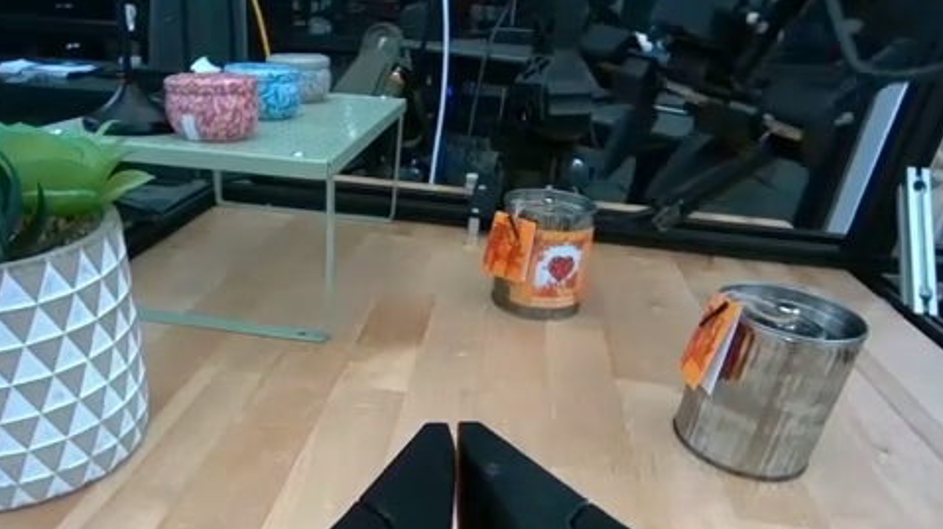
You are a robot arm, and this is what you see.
If the pink speckled round candle at [211, 99] tows the orange label at [705, 352] behind it, which way is the pair heading in the image, left or right? Format: JSON -> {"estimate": "left"}
If the blue patterned round candle at [276, 75] is the target, which direction of camera turn would correct the aim, right or left? Format: JSON -> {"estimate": "left"}
When passing the pink speckled round candle at [211, 99] over to the orange label at [705, 352], does the object travel leftward in the photo? Format: JSON -> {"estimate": "no"}
